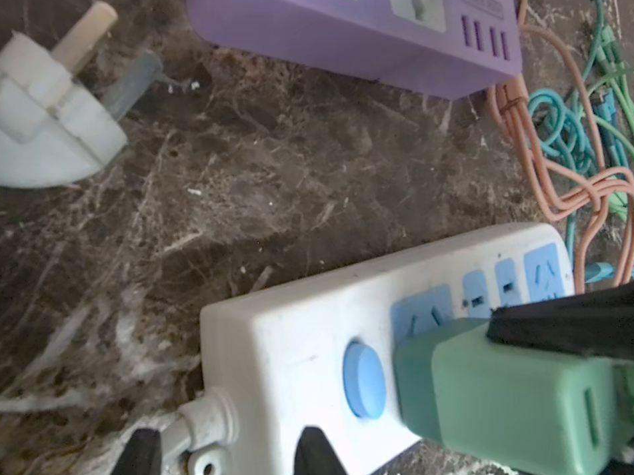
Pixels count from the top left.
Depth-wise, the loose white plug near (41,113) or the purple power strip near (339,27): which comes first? the loose white plug
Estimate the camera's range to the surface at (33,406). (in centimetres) 9.9 cm
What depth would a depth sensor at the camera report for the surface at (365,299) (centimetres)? 14.0 cm
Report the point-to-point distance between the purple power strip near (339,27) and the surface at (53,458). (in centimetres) 14.1 cm
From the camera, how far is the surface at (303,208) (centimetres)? 16.5 cm
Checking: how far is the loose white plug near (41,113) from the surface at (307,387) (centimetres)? 8.9 cm
